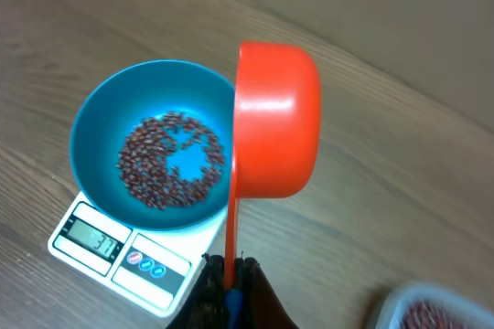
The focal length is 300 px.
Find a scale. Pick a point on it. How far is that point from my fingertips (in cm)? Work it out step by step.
Where the fingertips would meet: at (239, 272), depth: about 9.5 cm
Scale: at (142, 261), depth: about 31.2 cm
Forward = object depth - fingertip depth = 31.2 - 9.5 = 21.7 cm
Right of the fingertips: about -10.3 cm
Down from the fingertips: about 6.9 cm
Total distance = sqrt(forward^2 + right^2 + down^2) = sqrt(21.7^2 + (-10.3)^2 + 6.9^2) = 25.0 cm
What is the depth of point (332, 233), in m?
0.363
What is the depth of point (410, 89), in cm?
44.3
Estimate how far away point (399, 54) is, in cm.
46.0
